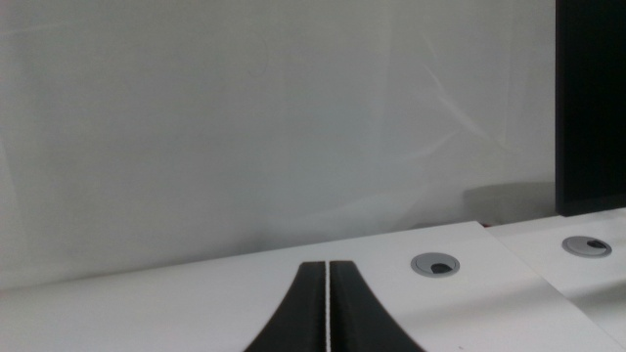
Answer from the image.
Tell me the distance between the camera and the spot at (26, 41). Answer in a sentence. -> I'd say 499 mm.
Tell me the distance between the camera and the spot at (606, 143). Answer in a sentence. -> I'd say 420 mm.
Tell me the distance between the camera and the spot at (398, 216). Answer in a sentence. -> I'd say 662 mm.
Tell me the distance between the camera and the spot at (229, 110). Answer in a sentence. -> I'd say 556 mm.
